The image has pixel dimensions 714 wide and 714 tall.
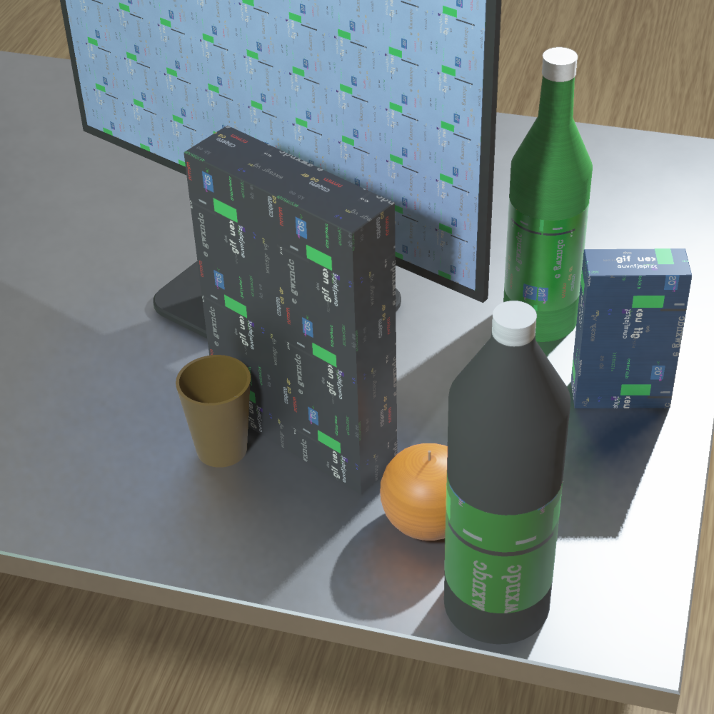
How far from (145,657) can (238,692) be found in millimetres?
145

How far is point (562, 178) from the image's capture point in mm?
1304

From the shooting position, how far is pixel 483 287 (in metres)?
1.28

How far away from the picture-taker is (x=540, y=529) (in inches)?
42.32

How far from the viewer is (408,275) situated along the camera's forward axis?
151.5 centimetres

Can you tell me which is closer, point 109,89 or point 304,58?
point 304,58

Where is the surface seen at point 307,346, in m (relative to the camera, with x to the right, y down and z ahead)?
(-0.042, -0.009, 1.211)

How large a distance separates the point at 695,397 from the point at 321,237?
0.45 m

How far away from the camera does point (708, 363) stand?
1400 millimetres

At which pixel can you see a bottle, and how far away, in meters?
(504, 483), 1.030 meters

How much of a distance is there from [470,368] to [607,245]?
57.8 cm

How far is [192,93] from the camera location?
1.37 m

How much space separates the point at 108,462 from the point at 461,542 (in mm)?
385

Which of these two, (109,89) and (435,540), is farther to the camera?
(109,89)

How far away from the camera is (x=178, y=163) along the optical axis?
144.7 centimetres

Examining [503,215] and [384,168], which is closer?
[384,168]

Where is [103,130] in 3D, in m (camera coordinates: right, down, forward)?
(-0.265, -0.237, 1.494)

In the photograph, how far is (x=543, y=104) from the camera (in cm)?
128.2
